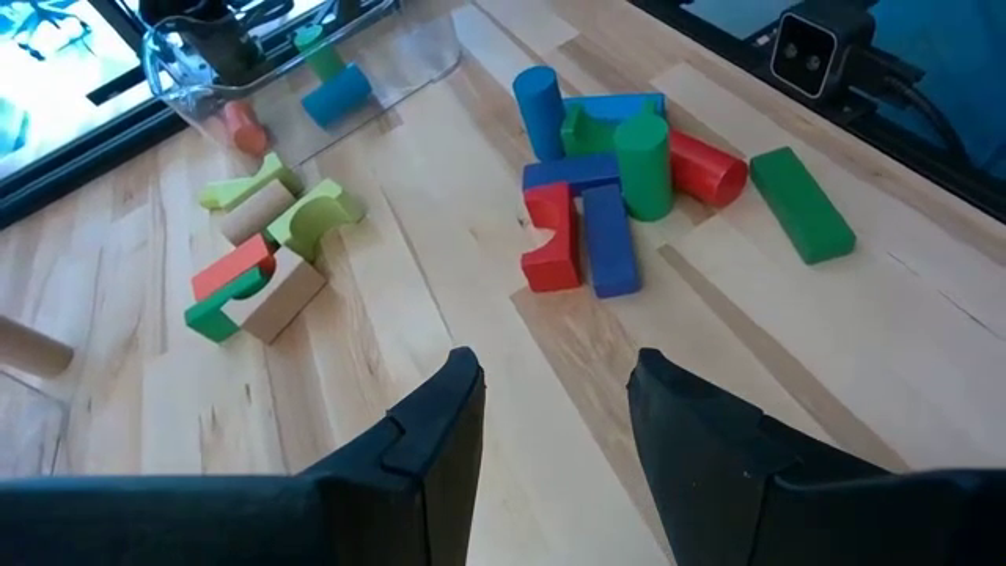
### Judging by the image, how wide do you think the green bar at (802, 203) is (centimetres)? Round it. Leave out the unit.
3

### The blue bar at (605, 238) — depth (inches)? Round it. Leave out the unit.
12

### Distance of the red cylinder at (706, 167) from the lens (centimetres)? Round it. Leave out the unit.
29

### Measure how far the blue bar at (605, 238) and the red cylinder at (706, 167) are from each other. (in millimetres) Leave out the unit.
70

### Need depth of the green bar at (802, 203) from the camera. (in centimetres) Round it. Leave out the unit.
28

